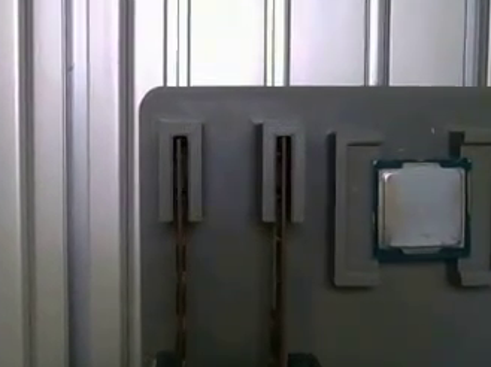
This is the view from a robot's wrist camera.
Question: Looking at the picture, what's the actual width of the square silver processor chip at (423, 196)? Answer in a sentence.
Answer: Side to side, the width of the square silver processor chip at (423, 196) is about 3.3 centimetres.

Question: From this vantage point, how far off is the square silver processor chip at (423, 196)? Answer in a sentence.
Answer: The square silver processor chip at (423, 196) sits 21.4 centimetres from the camera.

